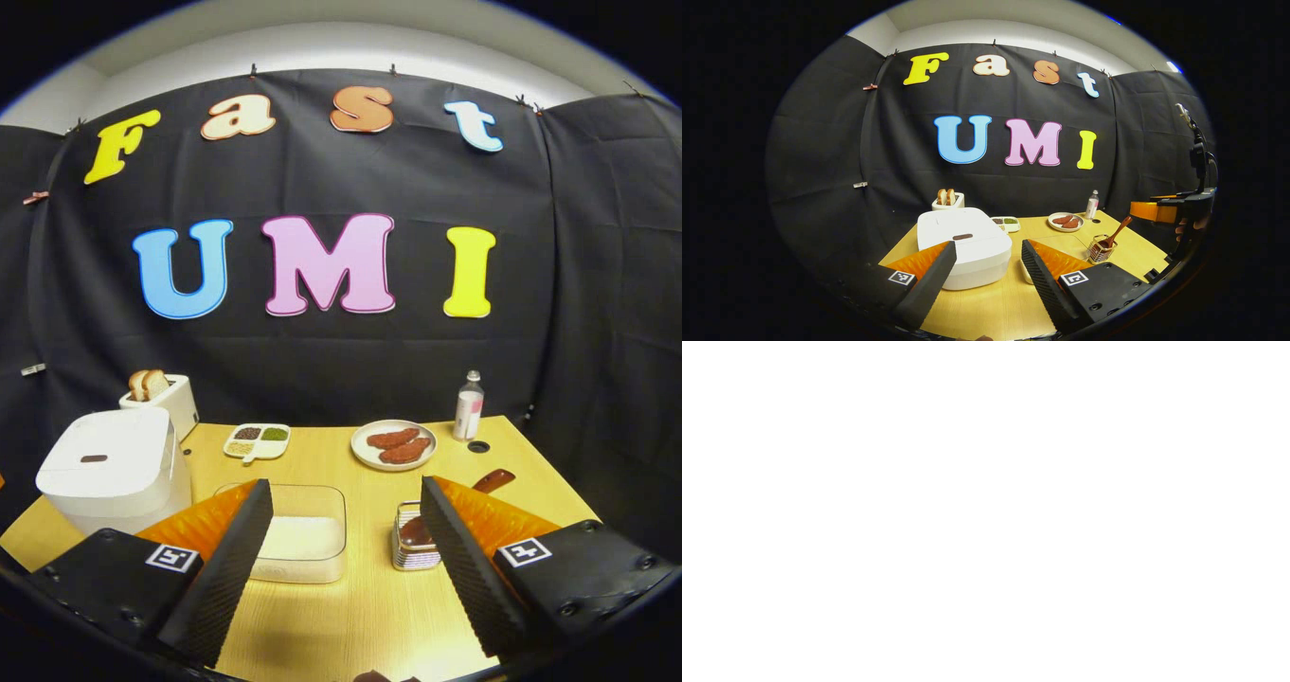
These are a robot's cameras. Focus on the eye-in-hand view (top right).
The small dark button at 963,236 has a depth from the camera of 35.0cm.
Along the camera's viewing axis, point 1096,229 is 59.7cm out.
Ranking point 1101,253 and point 999,76 by depth, the farther comes out as point 999,76.
